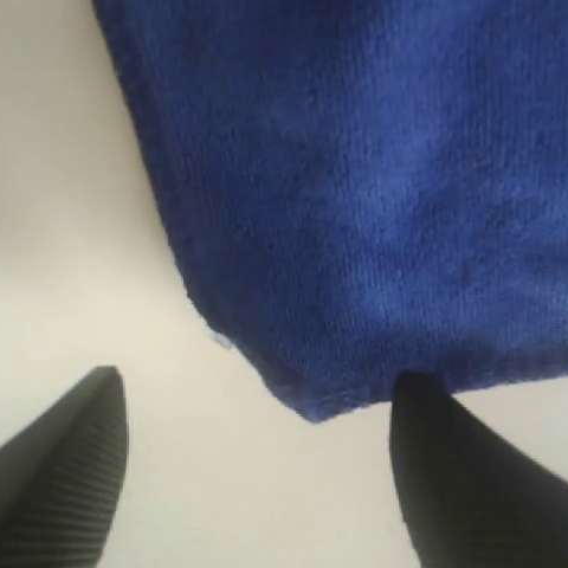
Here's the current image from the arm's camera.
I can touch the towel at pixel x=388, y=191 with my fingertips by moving 2 centimetres to the right, 5 centimetres up and 0 centimetres forward.
